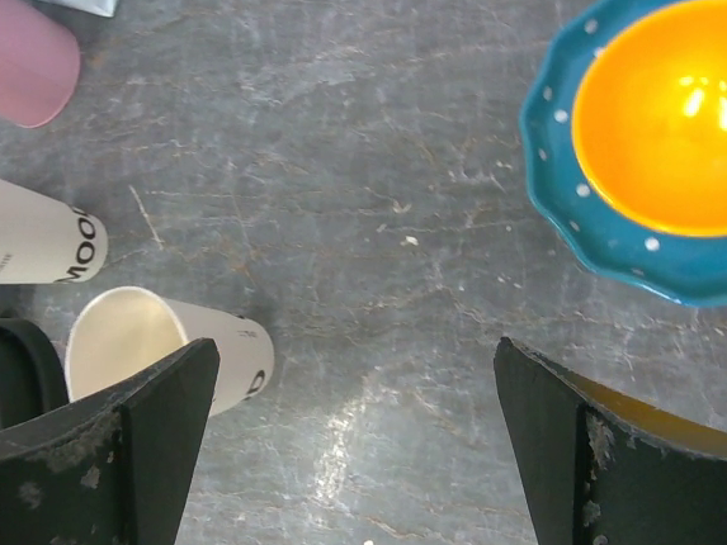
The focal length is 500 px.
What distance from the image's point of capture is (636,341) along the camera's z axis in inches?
11.16

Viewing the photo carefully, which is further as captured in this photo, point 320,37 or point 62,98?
point 62,98

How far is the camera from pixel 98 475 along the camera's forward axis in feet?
0.269

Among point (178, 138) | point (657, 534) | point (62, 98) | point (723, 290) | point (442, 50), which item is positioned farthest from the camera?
point (62, 98)

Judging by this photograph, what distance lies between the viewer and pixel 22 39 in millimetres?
415

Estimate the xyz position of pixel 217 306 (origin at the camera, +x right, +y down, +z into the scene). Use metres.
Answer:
(-0.113, 0.026, 0.383)

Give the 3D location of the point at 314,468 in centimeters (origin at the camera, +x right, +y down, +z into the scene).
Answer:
(-3.4, 13.6, 34.1)

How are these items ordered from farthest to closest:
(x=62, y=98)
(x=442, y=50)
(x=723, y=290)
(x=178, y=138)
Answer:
(x=62, y=98) → (x=178, y=138) → (x=442, y=50) → (x=723, y=290)

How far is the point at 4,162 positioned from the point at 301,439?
1.348 ft

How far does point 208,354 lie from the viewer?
143mm

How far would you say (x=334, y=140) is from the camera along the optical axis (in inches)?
14.36

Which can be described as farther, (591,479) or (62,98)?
(62,98)

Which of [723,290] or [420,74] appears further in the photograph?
[420,74]

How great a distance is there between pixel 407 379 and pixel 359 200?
12.8 centimetres

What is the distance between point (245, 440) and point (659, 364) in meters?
0.277

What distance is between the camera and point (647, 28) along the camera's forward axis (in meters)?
0.238

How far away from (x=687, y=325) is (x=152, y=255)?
0.384 metres

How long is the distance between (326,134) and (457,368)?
0.628 feet

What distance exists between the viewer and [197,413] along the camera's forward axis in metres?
0.131

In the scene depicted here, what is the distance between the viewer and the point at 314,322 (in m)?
0.354

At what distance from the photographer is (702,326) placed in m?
0.273

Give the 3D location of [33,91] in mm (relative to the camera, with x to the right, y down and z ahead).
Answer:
(-293, -161, 438)

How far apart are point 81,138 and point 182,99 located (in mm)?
114
